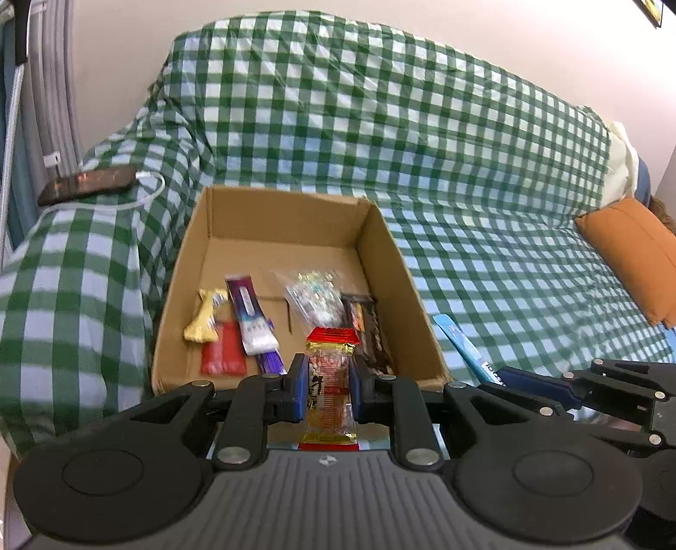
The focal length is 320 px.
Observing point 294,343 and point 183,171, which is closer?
point 294,343

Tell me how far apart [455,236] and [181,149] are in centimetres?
65.3

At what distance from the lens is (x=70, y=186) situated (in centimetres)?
33.2

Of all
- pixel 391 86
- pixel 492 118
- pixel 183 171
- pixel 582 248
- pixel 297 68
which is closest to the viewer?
pixel 183 171

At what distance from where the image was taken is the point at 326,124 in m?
0.689

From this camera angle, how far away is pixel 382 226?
49.4 cm

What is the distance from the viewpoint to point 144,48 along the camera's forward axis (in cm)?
60.7

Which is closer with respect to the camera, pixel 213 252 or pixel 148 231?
pixel 148 231

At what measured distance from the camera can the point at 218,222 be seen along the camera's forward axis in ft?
1.677

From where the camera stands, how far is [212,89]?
1.941 feet

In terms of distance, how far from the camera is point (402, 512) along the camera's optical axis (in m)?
0.043

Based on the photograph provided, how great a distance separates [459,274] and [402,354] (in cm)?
32.1

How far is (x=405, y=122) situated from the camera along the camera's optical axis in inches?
28.23

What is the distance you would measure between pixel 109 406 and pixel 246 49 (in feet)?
2.340

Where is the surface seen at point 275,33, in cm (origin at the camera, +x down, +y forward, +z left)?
(-54.5, 56.1, 13.6)

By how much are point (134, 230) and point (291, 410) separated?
0.374 meters

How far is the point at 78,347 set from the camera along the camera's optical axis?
22.2 cm

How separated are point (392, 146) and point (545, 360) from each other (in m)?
0.593

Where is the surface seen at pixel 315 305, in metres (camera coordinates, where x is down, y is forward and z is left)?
(0.042, 0.446, 0.031)

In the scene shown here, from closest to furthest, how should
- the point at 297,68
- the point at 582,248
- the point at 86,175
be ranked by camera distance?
the point at 86,175 → the point at 297,68 → the point at 582,248

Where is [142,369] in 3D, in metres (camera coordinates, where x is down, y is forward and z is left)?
(0.104, 0.298, 0.217)

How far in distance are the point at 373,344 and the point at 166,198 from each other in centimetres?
39.5

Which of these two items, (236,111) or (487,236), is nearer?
(236,111)
